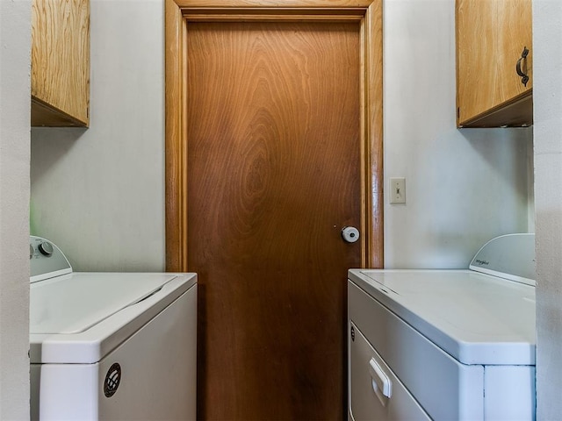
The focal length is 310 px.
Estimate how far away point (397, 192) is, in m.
1.28
